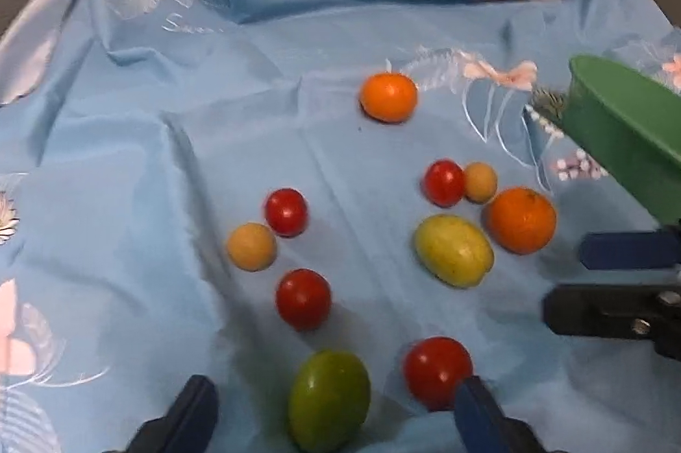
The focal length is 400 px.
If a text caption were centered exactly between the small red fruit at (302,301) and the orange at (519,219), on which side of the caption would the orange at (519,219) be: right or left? Right.
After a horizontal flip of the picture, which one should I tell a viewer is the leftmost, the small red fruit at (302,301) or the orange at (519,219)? The orange.
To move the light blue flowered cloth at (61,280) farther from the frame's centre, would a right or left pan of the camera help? Right.
